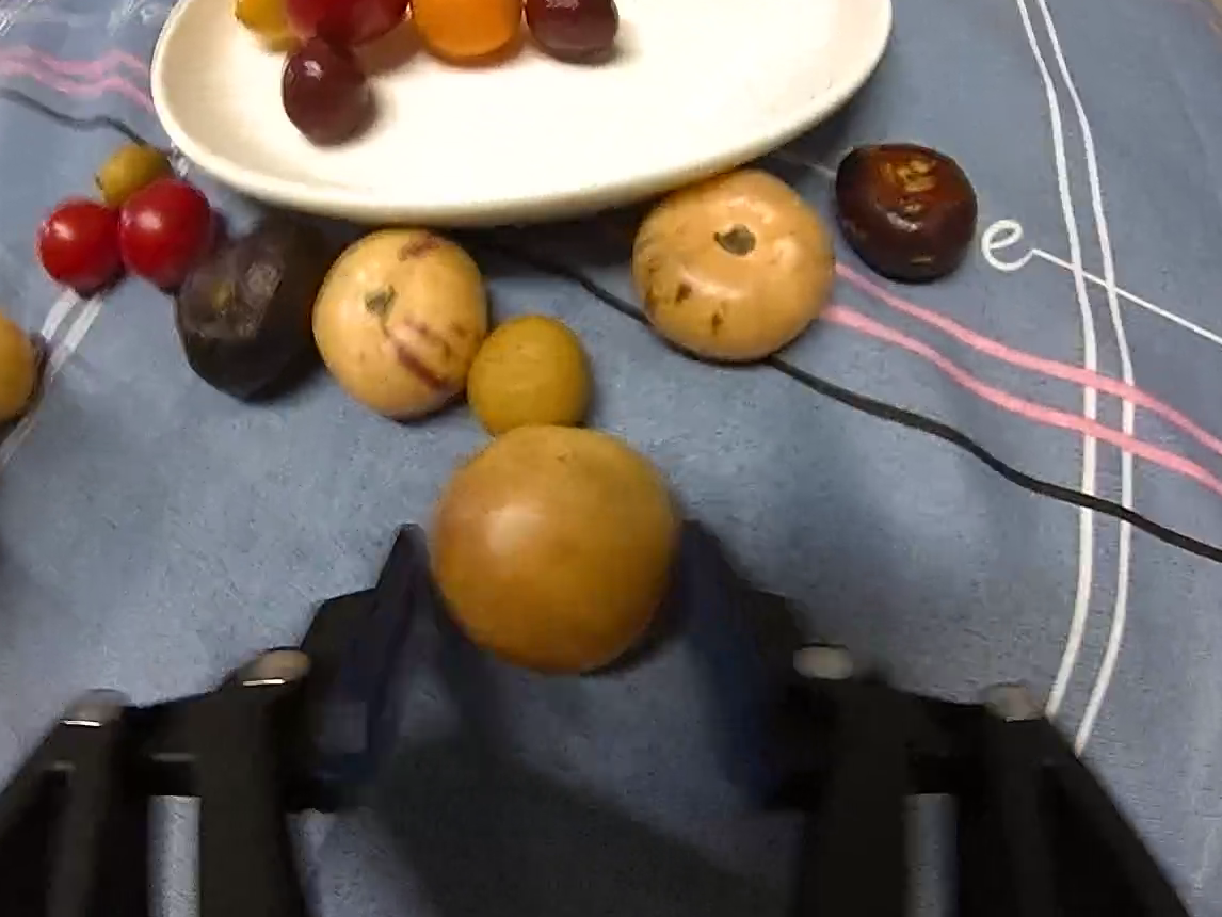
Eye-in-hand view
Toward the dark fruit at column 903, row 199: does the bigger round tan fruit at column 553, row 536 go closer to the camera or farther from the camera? farther
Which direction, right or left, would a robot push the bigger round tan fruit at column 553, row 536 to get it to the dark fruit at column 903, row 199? right
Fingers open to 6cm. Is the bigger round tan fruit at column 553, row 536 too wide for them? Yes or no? No
